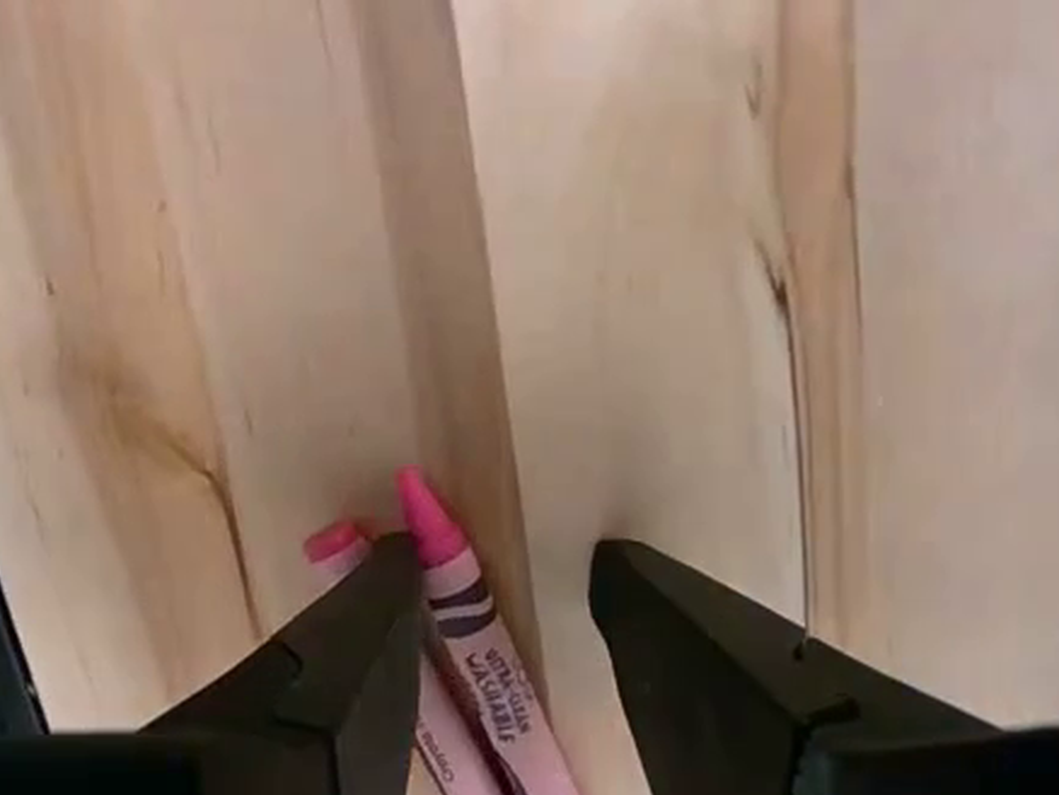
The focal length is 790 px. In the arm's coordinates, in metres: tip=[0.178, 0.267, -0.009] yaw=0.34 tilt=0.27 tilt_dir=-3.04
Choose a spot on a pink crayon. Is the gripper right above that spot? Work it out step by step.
Pink crayon: at (487, 677)
Spot straight below the gripper: (528, 567)
Offset right in the image ≈ -0.004 m
Offset up in the image ≈ -0.014 m
Image right, in the arm's axes = (cos(yaw), sin(yaw)) = (cos(0.34), sin(0.34)) = (0.943, 0.333)
Image up, in the arm's axes = (-sin(yaw), cos(yaw)) = (-0.333, 0.943)
Move = offset right · image right + offset up · image up = -0.004 · (0.943, 0.333) + (-0.014) · (-0.333, 0.943) = (0.001, -0.015) m
Goal = tip + move = (0.178, 0.267) + (0.001, -0.015) = (0.179, 0.252) m
Distance to move = √(0.001² + (-0.015)²) = 0.015 m
Lined up (within 0.02 m)? 0.015 < 0.02, so yes
